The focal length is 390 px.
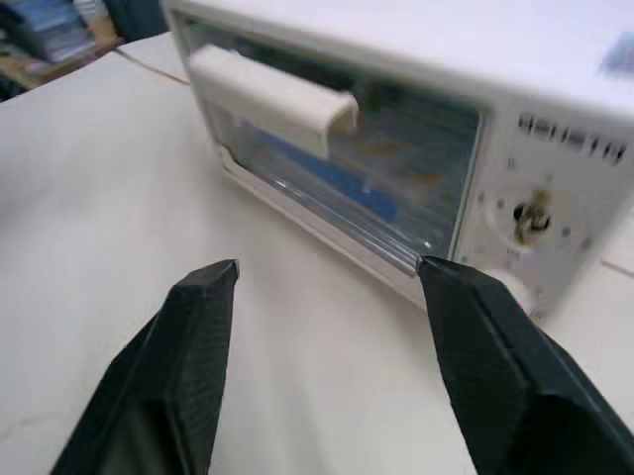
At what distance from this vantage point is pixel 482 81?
148 mm

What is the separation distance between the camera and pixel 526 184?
0.518 ft

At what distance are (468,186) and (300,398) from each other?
163mm

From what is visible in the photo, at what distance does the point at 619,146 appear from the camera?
0.126 metres

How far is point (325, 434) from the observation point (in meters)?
0.231

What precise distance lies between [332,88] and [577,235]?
143 mm

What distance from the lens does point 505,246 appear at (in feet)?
0.596

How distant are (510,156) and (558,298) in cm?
7.1

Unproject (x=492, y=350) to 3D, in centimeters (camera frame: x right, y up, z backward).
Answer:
(3.0, -1.9, -6.4)

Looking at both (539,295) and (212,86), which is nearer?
(539,295)

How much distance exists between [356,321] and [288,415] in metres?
0.077

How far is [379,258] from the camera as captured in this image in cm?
27.1

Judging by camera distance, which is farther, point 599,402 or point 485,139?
point 485,139

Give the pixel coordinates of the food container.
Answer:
(331, 178)

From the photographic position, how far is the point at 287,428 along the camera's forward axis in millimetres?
236

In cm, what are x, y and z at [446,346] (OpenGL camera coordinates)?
(2.9, -2.4, -8.3)

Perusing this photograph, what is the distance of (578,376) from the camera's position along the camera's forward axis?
0.060m

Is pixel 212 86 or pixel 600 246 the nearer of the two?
pixel 600 246
